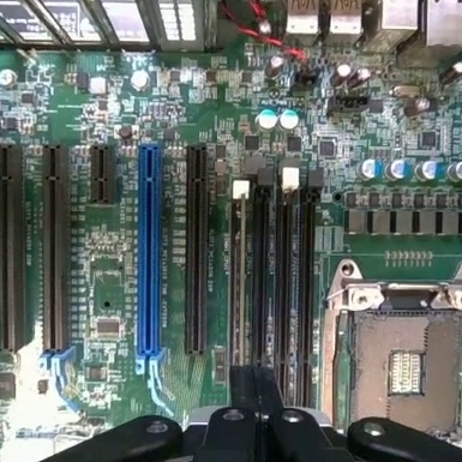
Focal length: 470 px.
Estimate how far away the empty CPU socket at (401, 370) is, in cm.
21.7
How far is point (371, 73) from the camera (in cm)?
21.0
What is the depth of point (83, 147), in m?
0.21
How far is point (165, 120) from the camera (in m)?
0.21
